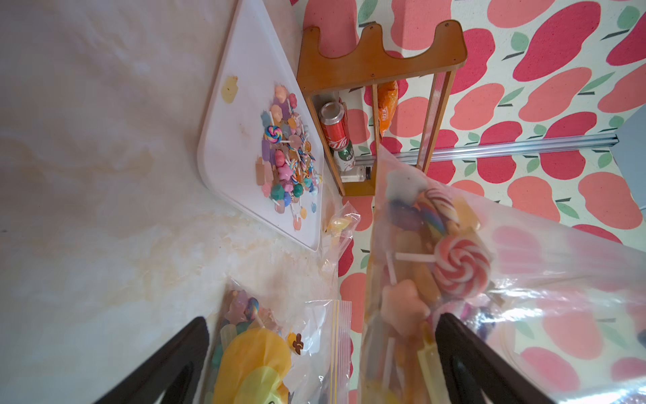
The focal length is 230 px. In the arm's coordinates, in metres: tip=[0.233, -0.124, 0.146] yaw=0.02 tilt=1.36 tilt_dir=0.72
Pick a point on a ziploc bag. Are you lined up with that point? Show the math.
Ziploc bag: pixel (562, 331)
Going straight down, the gripper lands at: (93, 305)
Error right in the image ~ 0.047 m
Error up in the image ~ -0.008 m
Image right, in the arm's axes = (cos(yaw), sin(yaw)) = (cos(0.02), sin(0.02)) = (1.000, 0.020)
Image up, in the arm's axes = (-sin(yaw), cos(yaw)) = (-0.020, 1.000)
Move = error right * image right + error up * image up = 0.047 * (1.000, 0.020) + (-0.008) * (-0.020, 1.000) = (0.047, -0.007) m
Goal = tip + move = (0.233, -0.124) + (0.047, -0.007) = (0.280, -0.131) m
Length of the move = sqrt(0.047**2 + (-0.007)**2) = 0.048 m
Lined up (within 0.02 m)? 0.048 >= 0.02, so no
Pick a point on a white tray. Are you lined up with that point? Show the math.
White tray: pixel (254, 59)
Going straight down, the gripper lands at: (93, 305)
Error right in the image ~ 0.130 m
Error up in the image ~ 0.265 m
Image right, in the arm's axes = (cos(yaw), sin(yaw)) = (cos(0.02), sin(0.02)) = (1.000, 0.020)
Image up, in the arm's axes = (-sin(yaw), cos(yaw)) = (-0.020, 1.000)
Move = error right * image right + error up * image up = 0.130 * (1.000, 0.020) + 0.265 * (-0.020, 1.000) = (0.125, 0.268) m
Goal = tip + move = (0.233, -0.124) + (0.125, 0.268) = (0.358, 0.144) m
Length of the move = sqrt(0.125**2 + 0.268**2) = 0.296 m
Lined up (within 0.02 m)? 0.296 >= 0.02, so no
